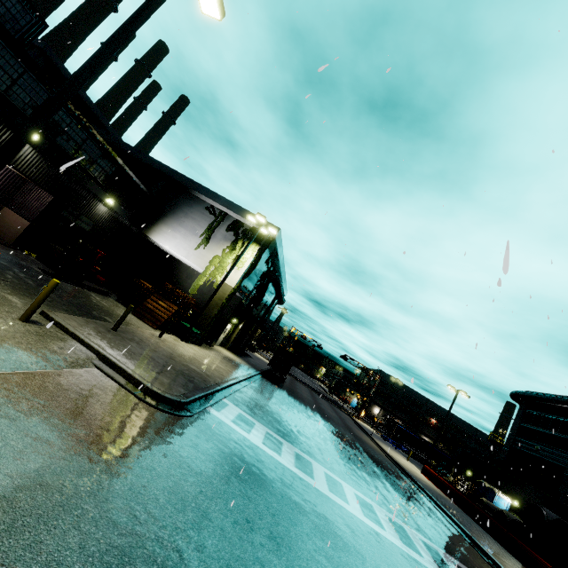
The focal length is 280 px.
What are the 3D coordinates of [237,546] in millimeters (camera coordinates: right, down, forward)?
(-803, 4520, 4895)

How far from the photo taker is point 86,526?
11.9ft

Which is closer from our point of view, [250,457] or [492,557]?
[250,457]

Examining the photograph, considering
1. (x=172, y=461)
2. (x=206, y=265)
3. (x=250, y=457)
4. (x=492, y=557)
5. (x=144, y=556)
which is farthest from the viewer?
(x=206, y=265)

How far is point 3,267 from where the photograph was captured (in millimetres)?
11148

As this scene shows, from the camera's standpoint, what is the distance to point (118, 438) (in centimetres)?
570

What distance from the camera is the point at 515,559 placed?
16922 mm

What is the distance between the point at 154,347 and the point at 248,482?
7.94 meters

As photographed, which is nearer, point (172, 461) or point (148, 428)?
point (172, 461)

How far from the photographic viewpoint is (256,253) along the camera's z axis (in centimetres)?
2189

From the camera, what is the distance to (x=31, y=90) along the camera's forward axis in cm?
1290

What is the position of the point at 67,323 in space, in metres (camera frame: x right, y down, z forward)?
(-6.94, 1.27, 9.12)

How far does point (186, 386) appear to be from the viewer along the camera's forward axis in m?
10.4

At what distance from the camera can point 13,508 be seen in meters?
3.33

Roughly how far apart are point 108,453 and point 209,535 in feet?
7.45

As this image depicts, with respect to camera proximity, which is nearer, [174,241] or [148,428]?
[148,428]

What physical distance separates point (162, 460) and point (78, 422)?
1.80 metres

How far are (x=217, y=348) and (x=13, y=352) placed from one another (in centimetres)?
2085

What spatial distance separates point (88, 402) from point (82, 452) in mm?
1741

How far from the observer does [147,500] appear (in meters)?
4.64

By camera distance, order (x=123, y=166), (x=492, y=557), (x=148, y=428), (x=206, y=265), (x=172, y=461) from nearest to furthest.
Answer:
(x=172, y=461) < (x=148, y=428) < (x=492, y=557) < (x=123, y=166) < (x=206, y=265)

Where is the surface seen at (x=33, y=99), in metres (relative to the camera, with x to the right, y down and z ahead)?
(-11.60, -8.52, 13.14)

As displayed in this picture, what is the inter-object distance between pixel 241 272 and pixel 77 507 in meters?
18.2
